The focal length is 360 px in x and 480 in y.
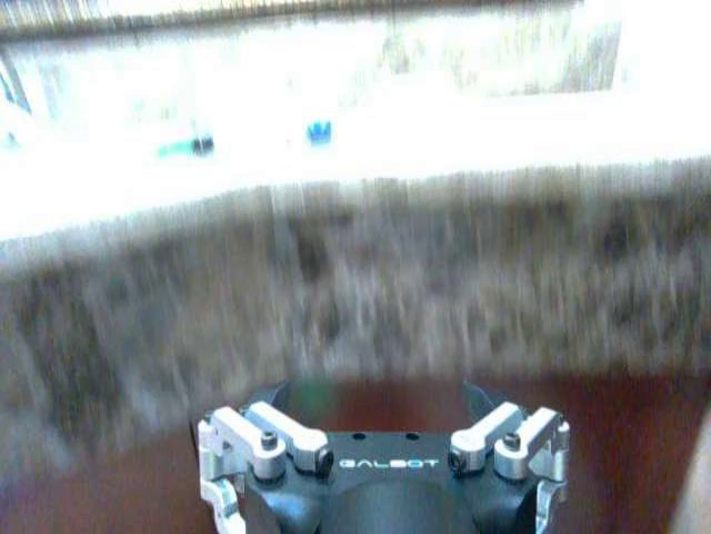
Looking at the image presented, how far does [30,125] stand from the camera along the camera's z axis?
0.669m
